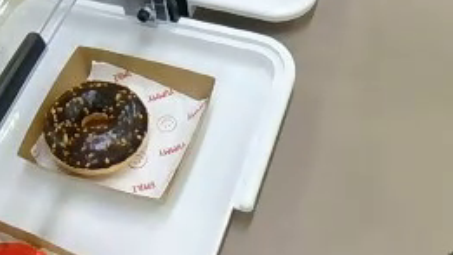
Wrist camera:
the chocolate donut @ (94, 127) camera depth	537 millimeters
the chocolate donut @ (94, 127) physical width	91 millimeters
